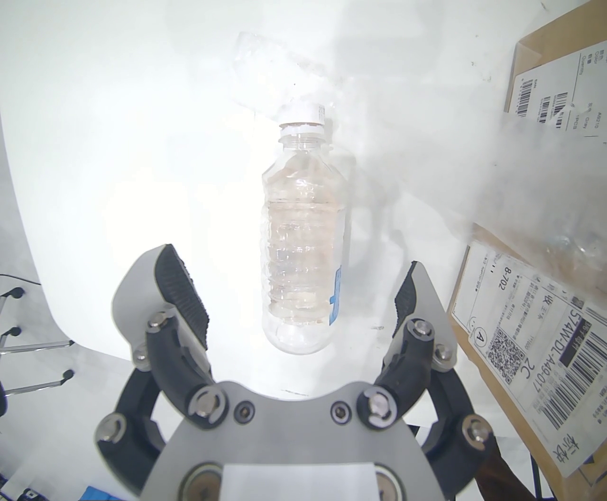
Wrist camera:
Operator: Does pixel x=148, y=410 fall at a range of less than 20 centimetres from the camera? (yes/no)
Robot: yes
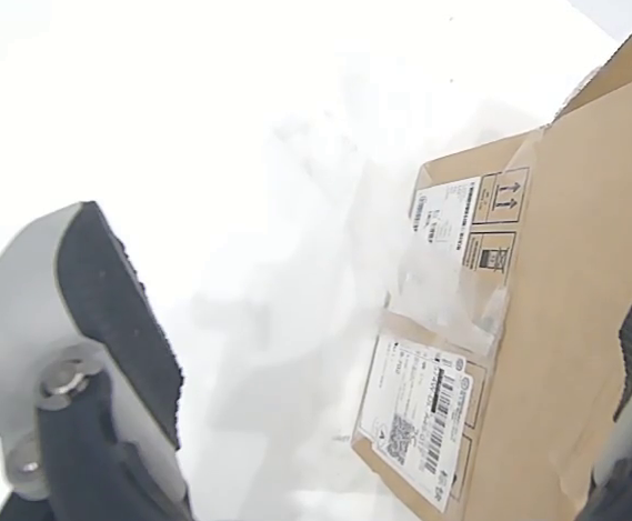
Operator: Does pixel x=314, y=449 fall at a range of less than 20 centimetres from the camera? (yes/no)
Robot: no
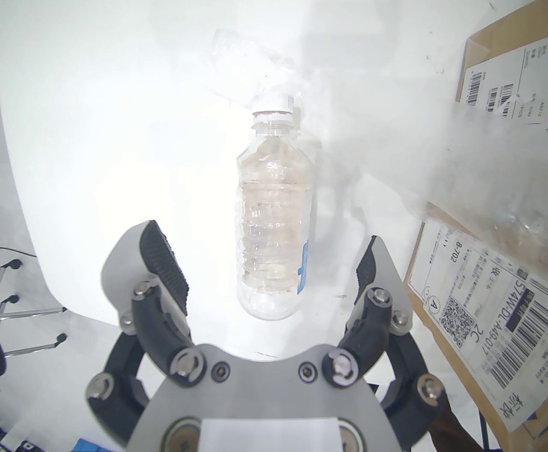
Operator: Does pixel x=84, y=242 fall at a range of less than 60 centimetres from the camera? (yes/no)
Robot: yes
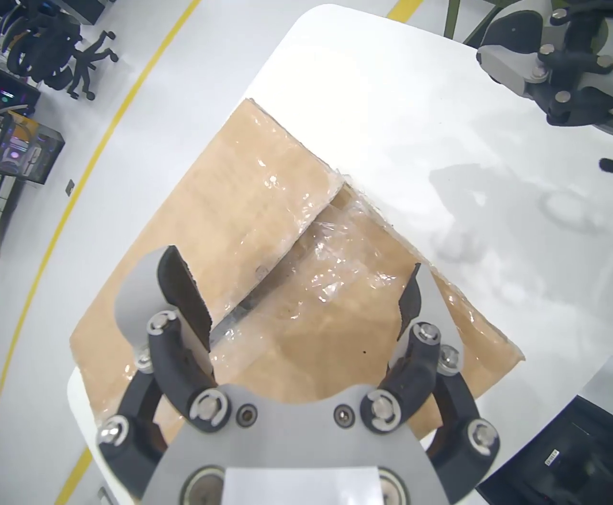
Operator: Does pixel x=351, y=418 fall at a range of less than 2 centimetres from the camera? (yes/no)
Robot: no
